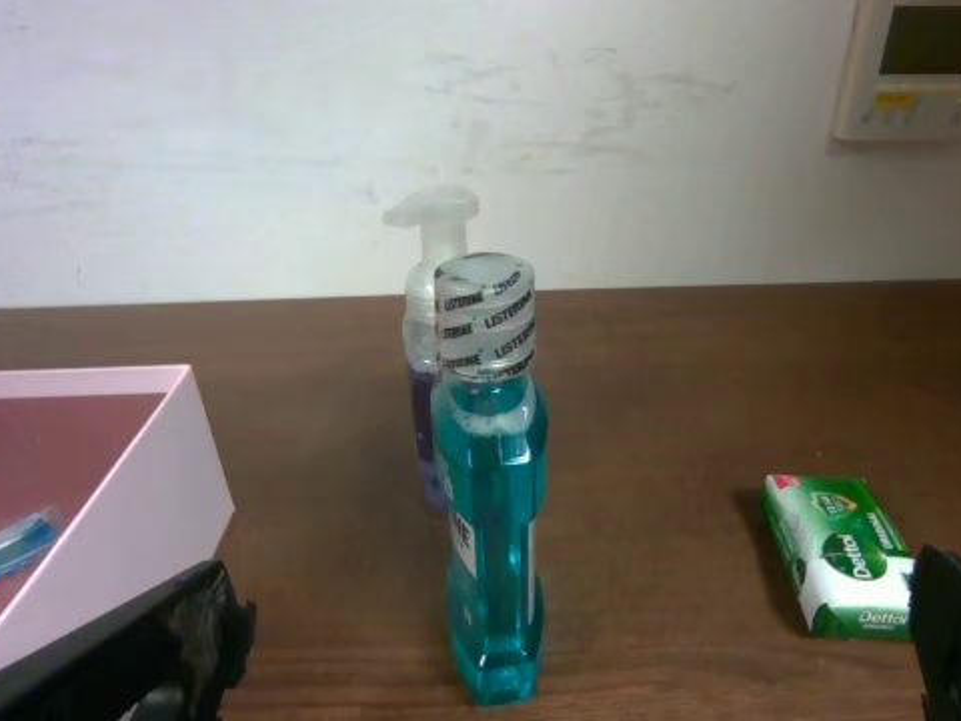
Query: Of the two upright gridlines in a rule-of-thirds overlay, which one, left or right, is closer to the green soap packet located at (847, 559)?
Result: right
Query: Starting your eye at the teal mouthwash bottle located at (487, 399) in the image and moving it to the green soap packet located at (847, 559), does your gaze move right or left?
Result: right
Query: In pixel coordinates with the origin at the top-left and y increasing downward, which has the larger y value: the green soap packet located at (847, 559) or the teal mouthwash bottle located at (487, 399)?
Result: the green soap packet
Query: Measuring in pixels up from the bottom edge of the photo, is the green soap packet located at (847, 559) at a lesser height than the teal mouthwash bottle located at (487, 399)?
Result: yes
